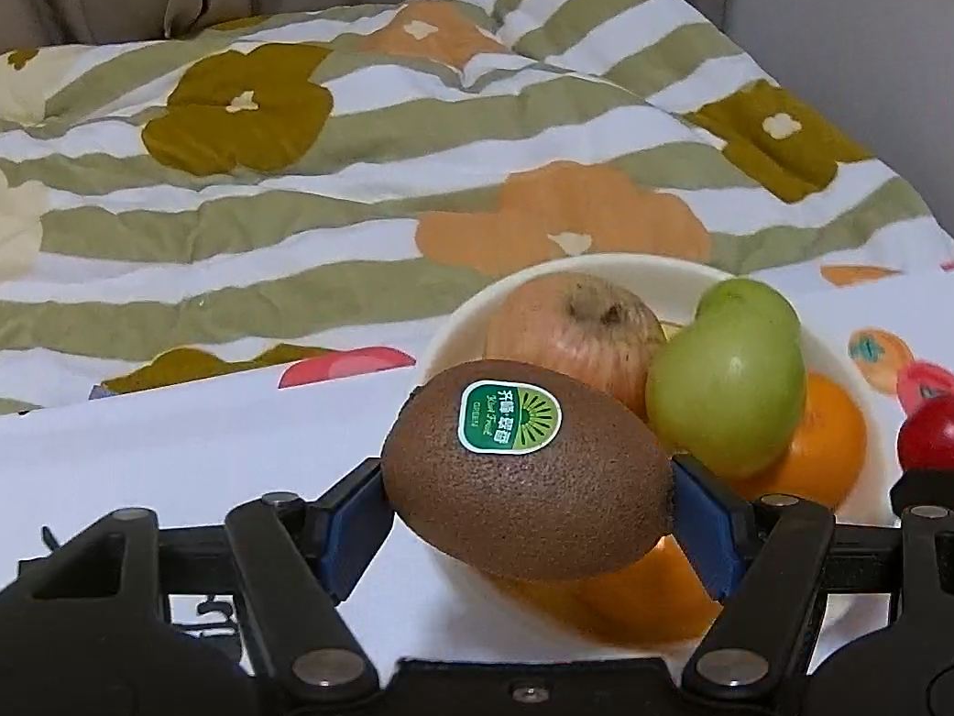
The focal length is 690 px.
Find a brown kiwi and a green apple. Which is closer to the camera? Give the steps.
Brown kiwi: pixel (522, 471), depth ≈ 13.3 cm
Green apple: pixel (726, 389), depth ≈ 21.0 cm
Compare the depths: 13.3 < 21.0
Closer to the camera: brown kiwi
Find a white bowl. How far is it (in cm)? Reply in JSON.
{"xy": [670, 285], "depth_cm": 33.0}
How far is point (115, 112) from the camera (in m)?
0.812
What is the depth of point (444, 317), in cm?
58.4
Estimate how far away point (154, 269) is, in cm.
62.6
